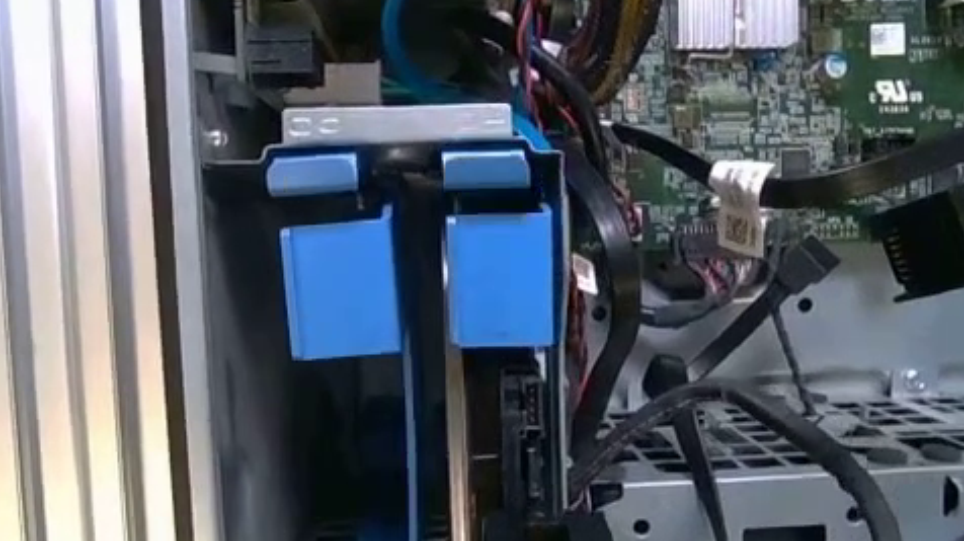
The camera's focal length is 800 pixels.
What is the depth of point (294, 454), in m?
0.228
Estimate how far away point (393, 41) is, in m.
0.214
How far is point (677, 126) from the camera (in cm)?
28.7
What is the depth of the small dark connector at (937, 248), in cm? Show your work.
Real span ≈ 1.3 cm
Edge pixels: (921, 199), (951, 288)
Apparent span = √((951 − 921)² + (288 − 199)²) = 94 px
Depth = focal length × real span ÷ apparent span = 800 × 1.3 ÷ 94 = 11.1 cm
